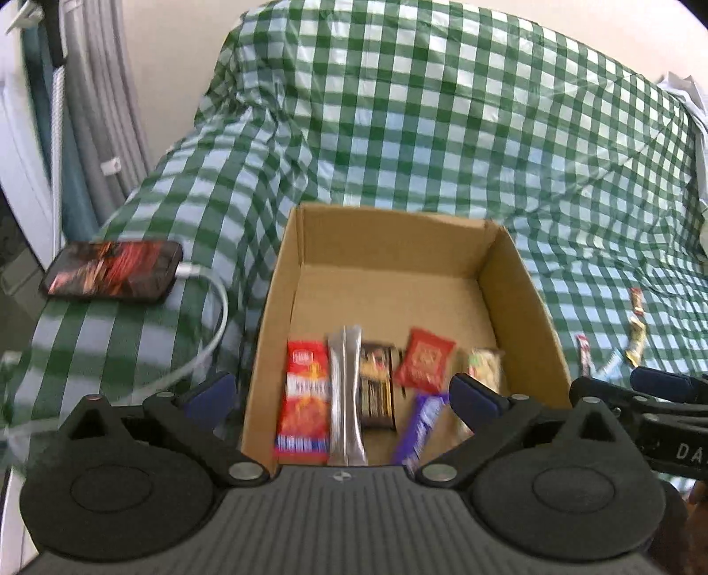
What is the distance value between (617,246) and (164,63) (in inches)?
48.38

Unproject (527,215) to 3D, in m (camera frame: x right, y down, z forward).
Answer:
(0.365, -0.160, 0.570)

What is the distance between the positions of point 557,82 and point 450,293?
0.515 metres

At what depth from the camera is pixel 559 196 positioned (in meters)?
0.559

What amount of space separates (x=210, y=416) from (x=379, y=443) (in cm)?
23.2

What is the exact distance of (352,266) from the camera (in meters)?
0.464

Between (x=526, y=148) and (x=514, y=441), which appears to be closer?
(x=514, y=441)

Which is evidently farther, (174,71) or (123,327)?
(174,71)

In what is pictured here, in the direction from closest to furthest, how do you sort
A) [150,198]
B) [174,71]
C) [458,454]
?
[458,454]
[150,198]
[174,71]

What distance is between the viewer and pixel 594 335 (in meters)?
0.430

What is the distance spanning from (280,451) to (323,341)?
5.52 inches

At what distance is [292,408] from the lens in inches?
12.29

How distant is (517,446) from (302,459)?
254 millimetres

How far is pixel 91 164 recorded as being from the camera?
52.7 cm

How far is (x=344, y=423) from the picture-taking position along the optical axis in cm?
29.2

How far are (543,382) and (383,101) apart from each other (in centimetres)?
52.3

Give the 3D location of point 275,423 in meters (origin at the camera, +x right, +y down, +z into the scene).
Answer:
(-0.066, 0.122, 0.295)

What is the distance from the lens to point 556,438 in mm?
65

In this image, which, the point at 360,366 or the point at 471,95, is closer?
the point at 360,366

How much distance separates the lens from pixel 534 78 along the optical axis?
0.461m

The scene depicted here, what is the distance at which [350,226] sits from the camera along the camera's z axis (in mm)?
414

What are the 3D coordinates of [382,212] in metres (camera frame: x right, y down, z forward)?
(0.048, -0.103, 0.397)

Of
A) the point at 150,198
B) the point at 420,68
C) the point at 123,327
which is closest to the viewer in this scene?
the point at 123,327
